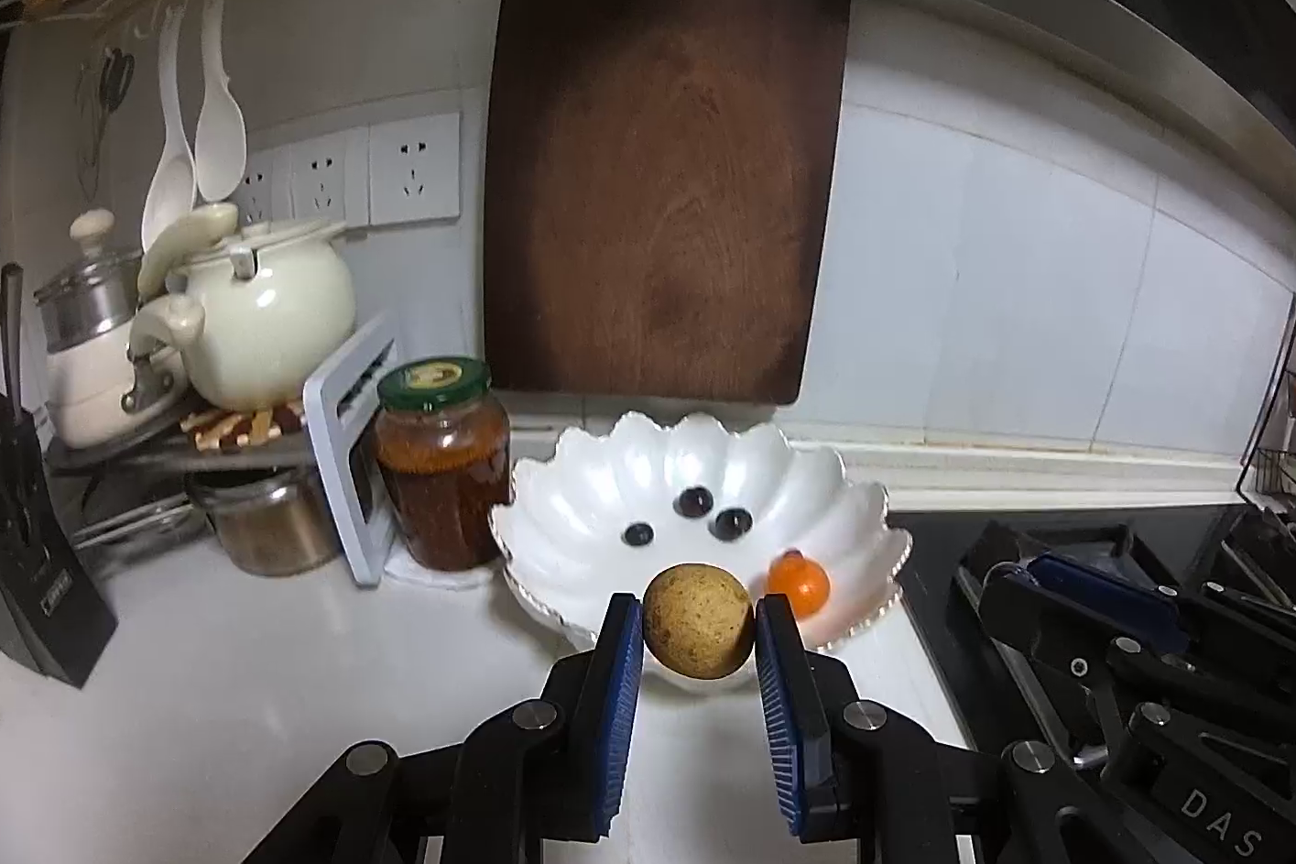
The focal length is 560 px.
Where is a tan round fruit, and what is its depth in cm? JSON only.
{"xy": [696, 606], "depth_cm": 11.7}
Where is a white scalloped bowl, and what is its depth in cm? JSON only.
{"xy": [559, 531], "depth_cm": 41.3}
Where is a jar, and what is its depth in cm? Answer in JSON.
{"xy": [441, 436], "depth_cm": 34.4}
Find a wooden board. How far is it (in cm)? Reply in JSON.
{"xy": [660, 130], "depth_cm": 36.3}
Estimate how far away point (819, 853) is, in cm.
23.5
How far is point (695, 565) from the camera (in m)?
0.127
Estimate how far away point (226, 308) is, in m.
0.268
